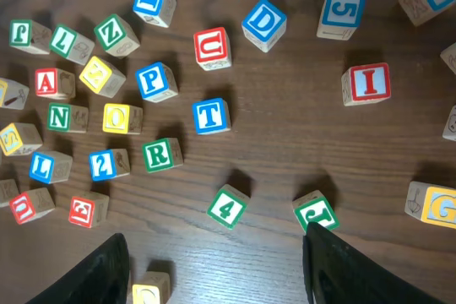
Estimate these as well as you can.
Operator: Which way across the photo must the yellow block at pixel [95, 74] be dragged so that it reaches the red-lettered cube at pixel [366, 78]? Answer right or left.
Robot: right
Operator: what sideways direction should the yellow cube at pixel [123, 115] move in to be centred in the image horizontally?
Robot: right
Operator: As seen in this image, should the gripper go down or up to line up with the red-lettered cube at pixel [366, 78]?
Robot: up
